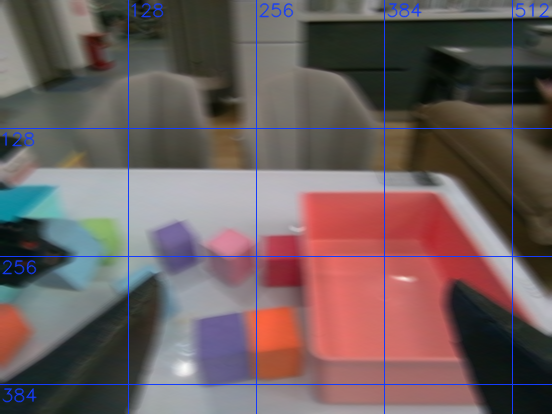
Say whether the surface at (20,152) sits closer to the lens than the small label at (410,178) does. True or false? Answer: True.
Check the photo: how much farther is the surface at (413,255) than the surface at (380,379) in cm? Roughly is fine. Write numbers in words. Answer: Twenty-five centimetres.
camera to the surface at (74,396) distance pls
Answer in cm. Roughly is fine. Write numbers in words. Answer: Six centimetres.
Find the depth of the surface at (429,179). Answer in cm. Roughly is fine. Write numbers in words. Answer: Eighty-eight centimetres.
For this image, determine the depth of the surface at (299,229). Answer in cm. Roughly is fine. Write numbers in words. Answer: Sixty-nine centimetres.
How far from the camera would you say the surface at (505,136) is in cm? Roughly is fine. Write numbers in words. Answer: One hundred nineteen centimetres.
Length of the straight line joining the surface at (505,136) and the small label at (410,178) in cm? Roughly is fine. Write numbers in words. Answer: Fifty-seven centimetres.
